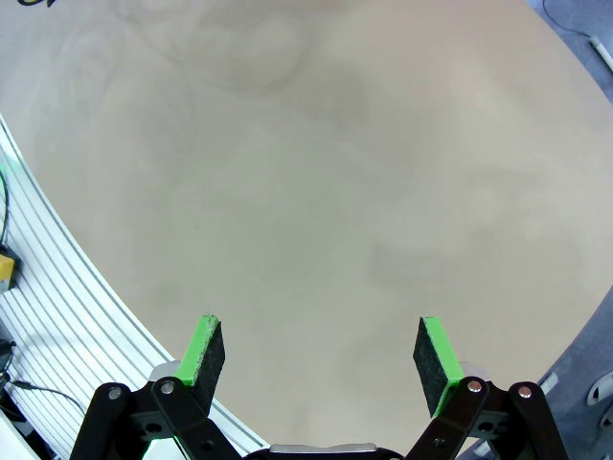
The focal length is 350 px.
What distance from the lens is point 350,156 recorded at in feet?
1.07

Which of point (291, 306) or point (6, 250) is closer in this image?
point (291, 306)

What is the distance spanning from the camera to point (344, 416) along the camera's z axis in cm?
33.7

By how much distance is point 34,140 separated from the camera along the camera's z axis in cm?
34.6

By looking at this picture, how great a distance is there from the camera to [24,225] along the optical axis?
0.51 metres

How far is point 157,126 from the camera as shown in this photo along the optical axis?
0.34 metres

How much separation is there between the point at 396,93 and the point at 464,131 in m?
0.08

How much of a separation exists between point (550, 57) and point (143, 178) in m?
0.49

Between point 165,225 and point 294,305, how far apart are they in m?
0.15

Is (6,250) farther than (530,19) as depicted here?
Yes

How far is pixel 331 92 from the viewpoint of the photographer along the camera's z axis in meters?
0.32

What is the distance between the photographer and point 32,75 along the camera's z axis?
0.34 metres

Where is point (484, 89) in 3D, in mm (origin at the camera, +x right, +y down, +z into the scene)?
(186, -155, 313)

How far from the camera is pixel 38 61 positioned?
1.121 feet

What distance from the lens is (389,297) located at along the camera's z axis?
329 mm

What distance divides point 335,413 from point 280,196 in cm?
23.1

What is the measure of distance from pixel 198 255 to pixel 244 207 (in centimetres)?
6.7

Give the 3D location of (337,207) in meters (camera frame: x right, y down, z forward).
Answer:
(0.029, -0.028, 0.328)

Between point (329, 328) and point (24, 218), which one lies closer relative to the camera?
point (329, 328)

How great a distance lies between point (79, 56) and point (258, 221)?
326 mm

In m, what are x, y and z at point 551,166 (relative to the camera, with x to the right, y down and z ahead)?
(0.267, -0.078, 0.312)
